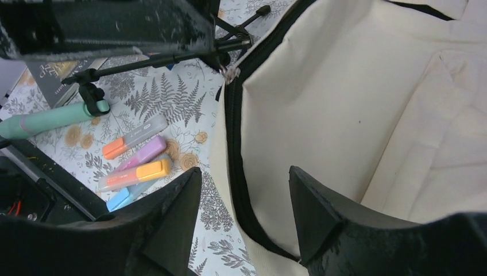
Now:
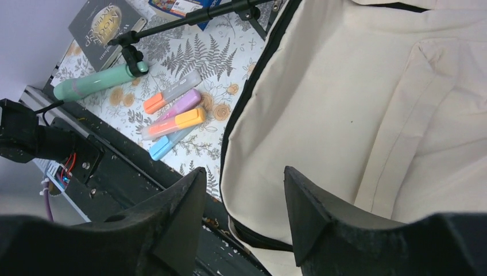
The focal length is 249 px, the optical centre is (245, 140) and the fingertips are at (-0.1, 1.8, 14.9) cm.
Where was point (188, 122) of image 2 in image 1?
[151, 176]
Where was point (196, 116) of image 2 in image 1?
[160, 170]
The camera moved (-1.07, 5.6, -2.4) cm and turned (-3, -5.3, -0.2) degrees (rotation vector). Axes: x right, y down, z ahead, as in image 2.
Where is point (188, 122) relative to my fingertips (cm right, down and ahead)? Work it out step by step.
In image 1: (151, 176)
Lens distortion: small
Corrected for the turn = (151, 176) rotated by (3, 5.3, 0.2) degrees = (177, 162)
Shift in y = 162 - 122 = 40 px
Pixels from centre = 162 - 140 = 22 px
Depth = (focal length * move down - pixels from centre * move ahead) / shift = (249 * 5.6 - 22 * (-2.4)) / 40 = (1394.4 - (-52.8)) / 40 = 1447.2 / 40 = 36.2 cm
Right of the camera = (x - centre x) * depth / focal length = (188 - 245) * 36.2 / 249 = -8.3 cm
Down from the camera = (y - centre y) * depth / focal length = (122 - 140) * 36.2 / 249 = -2.6 cm
Offset = (right, down, depth) - fingertips = (-8.3, -2.6, 36.2) - (-0.1, 1.8, 14.9) = (-8.2, -4.4, 21.3) cm
Between the fingers? no
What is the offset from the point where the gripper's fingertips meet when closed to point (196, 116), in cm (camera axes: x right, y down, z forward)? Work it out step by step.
In image 1: (160, 170)
Lens distortion: small
Corrected for the turn = (160, 170) rotated by (3, 5.3, 0.2) degrees = (185, 156)
Shift in y = 156 - 116 = 40 px
Pixels from centre = 156 - 140 = 16 px
Depth = (focal length * move down - pixels from centre * move ahead) / shift = (249 * 5.6 - 16 * (-2.4)) / 40 = (1394.4 - (-38.4)) / 40 = 1432.8 / 40 = 35.8 cm
Right of the camera = (x - centre x) * depth / focal length = (196 - 245) * 35.8 / 249 = -7.0 cm
Down from the camera = (y - centre y) * depth / focal length = (116 - 140) * 35.8 / 249 = -3.5 cm
Offset = (right, down, depth) - fingertips = (-7.0, -3.5, 35.8) - (-0.1, 1.8, 14.9) = (-6.9, -5.3, 20.9) cm
Between the fingers? no
